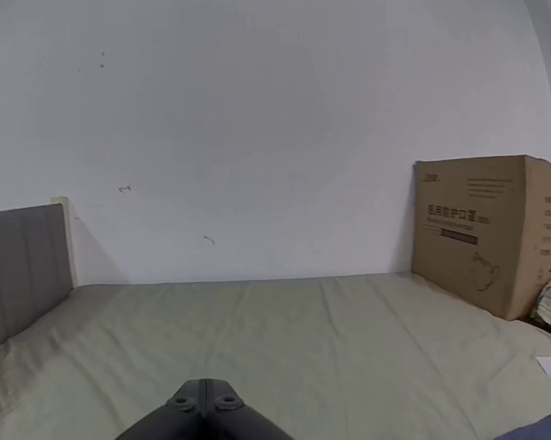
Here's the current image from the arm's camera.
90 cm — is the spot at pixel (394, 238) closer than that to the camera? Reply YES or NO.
NO.
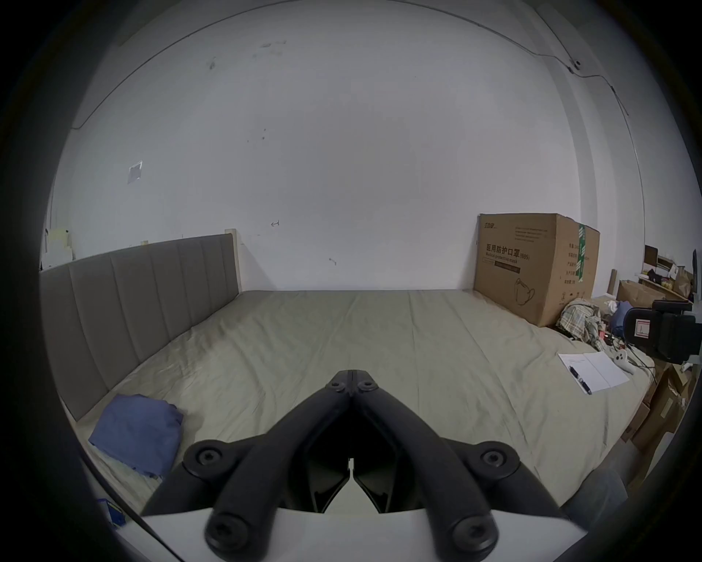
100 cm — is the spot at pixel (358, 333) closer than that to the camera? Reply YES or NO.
YES.
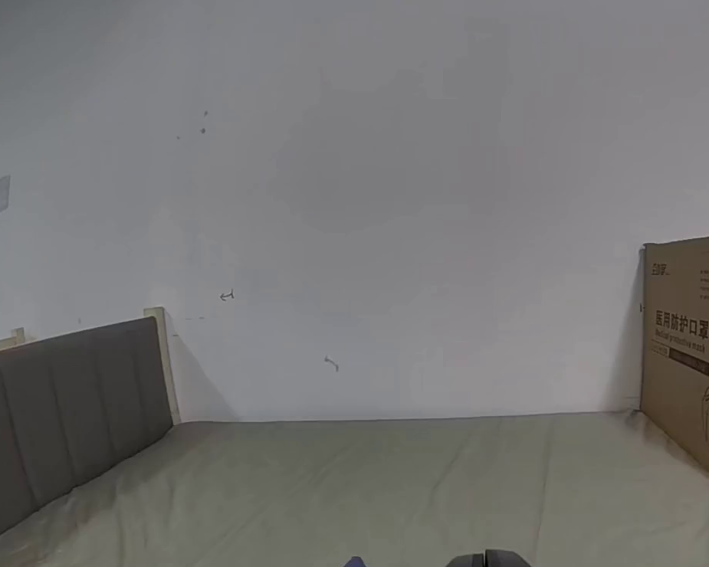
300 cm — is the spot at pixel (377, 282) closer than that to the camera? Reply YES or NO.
YES.
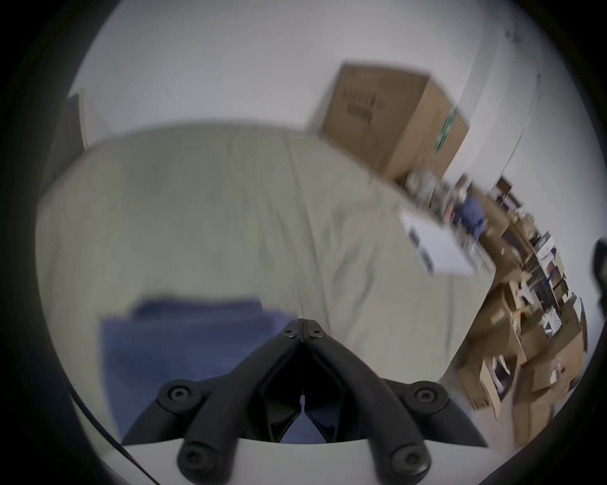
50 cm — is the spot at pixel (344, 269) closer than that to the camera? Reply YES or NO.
YES.
